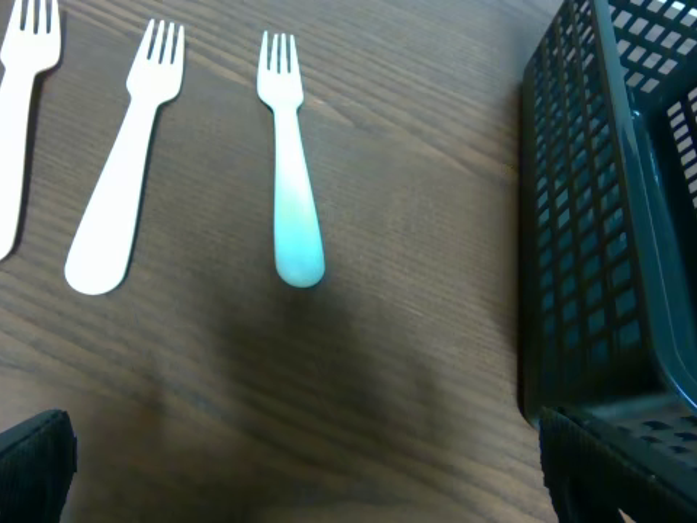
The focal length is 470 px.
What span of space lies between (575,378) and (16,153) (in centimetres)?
24.7

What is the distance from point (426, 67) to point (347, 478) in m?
0.266

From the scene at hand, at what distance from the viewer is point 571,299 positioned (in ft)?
0.640

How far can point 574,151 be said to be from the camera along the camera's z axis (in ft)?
0.750

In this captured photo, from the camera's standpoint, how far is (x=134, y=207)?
0.664 ft

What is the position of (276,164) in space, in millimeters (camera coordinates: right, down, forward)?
(-37, -49, 239)

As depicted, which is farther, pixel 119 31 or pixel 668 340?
pixel 119 31

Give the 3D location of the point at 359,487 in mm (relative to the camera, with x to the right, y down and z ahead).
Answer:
(4, 85, 176)

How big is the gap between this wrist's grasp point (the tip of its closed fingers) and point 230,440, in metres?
0.090

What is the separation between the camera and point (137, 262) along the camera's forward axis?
0.193 metres

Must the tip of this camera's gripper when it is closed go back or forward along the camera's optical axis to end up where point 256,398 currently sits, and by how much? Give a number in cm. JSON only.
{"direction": "forward", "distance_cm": 8.6}

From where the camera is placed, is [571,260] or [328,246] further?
[328,246]

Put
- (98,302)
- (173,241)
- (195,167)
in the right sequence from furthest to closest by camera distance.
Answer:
1. (195,167)
2. (173,241)
3. (98,302)

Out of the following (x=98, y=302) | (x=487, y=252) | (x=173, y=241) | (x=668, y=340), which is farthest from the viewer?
(x=487, y=252)

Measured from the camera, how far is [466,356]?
0.219m

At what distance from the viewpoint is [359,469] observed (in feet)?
0.590

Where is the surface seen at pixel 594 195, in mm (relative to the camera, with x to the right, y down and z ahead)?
(101, -27, 200)

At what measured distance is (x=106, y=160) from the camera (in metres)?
0.212

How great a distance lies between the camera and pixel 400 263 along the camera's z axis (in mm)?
234

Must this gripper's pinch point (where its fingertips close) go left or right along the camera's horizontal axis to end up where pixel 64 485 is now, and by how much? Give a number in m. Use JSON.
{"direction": "left", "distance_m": 0.048}

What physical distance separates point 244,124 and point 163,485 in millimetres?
177

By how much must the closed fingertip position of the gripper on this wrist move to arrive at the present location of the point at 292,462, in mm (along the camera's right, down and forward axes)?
(-13, 41, 79)

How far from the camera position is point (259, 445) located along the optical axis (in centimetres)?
17.3

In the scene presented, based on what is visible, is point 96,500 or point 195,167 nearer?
point 96,500

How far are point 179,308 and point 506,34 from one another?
0.337 metres

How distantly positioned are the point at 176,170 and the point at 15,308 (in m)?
0.092

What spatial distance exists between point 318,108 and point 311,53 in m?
0.049
